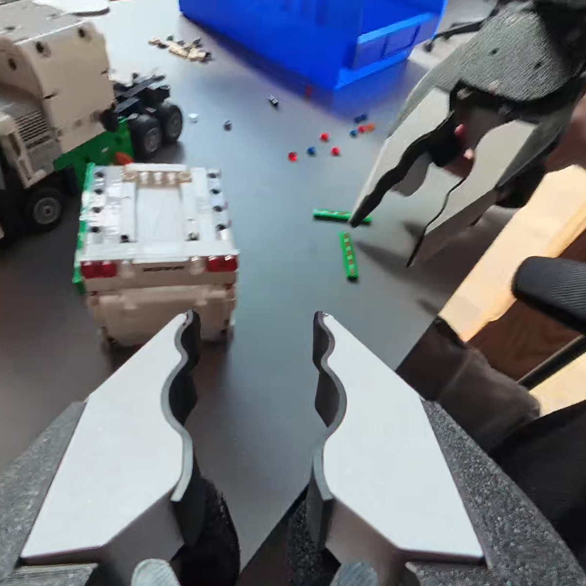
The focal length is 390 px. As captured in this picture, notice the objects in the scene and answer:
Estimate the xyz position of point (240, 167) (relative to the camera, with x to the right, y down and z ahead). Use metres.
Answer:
(-0.048, -0.104, 0.365)

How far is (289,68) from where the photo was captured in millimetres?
529

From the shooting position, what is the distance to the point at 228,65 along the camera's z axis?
0.507 m

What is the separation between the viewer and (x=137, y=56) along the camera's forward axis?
480 millimetres

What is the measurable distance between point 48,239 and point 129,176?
0.082 meters

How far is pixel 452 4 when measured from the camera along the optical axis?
3777 millimetres

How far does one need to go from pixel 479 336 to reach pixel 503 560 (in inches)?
39.03

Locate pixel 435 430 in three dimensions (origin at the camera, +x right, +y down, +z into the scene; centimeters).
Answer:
(3.1, 3.1, 8.5)

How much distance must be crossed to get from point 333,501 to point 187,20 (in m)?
0.663

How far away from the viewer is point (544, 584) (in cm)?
5.5

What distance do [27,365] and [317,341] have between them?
0.168 m

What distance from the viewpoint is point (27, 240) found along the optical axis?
25.9 cm

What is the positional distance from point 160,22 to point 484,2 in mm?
4136

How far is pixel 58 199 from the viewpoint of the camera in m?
0.264

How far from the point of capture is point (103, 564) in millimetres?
52

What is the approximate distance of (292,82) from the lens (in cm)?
50.5

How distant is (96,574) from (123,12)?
2.203ft

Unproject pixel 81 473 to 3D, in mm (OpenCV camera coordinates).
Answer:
(-41, 35, 67)
